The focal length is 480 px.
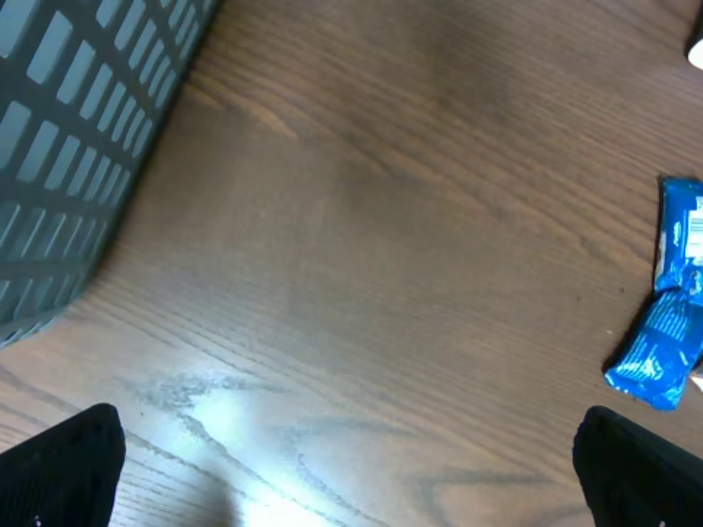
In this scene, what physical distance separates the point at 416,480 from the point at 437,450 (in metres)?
0.029

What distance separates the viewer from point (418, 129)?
1.233 feet

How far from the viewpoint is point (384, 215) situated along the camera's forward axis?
37.2 centimetres

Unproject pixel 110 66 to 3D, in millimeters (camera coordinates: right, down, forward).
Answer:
(-119, -97, 232)

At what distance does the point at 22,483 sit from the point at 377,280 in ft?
1.011

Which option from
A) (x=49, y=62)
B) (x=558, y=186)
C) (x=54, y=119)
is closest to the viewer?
(x=49, y=62)

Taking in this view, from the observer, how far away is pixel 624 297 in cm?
39.2

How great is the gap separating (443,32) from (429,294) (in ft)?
0.687

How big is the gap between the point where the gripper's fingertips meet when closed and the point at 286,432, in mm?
286

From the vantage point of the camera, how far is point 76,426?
0.281 feet

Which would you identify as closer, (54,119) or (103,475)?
(103,475)

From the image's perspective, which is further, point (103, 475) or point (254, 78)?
point (254, 78)

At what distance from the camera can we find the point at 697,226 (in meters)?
0.376

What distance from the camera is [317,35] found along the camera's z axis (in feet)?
1.208

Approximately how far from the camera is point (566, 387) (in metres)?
0.385

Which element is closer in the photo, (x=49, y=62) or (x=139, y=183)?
(x=49, y=62)

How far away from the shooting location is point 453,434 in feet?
1.228

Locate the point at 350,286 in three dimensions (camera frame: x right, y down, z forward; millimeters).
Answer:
(-1, 18, 368)

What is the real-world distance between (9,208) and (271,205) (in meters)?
0.185

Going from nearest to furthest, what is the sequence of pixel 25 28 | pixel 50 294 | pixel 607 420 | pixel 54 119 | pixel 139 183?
1. pixel 607 420
2. pixel 25 28
3. pixel 54 119
4. pixel 50 294
5. pixel 139 183

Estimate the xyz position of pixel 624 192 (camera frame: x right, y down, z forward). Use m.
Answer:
(0.226, -0.059, 0.394)

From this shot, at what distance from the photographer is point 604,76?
39.4 centimetres

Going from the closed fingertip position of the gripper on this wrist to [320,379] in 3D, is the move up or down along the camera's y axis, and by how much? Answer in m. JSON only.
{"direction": "down", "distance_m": 0.055}

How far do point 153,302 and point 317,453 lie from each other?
0.553 feet

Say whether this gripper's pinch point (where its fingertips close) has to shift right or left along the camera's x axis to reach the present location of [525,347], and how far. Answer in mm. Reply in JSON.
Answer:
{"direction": "right", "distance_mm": 141}

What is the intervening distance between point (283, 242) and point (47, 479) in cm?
29.1

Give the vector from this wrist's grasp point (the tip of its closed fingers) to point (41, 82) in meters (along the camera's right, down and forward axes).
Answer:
(-0.120, -0.105, 0.089)
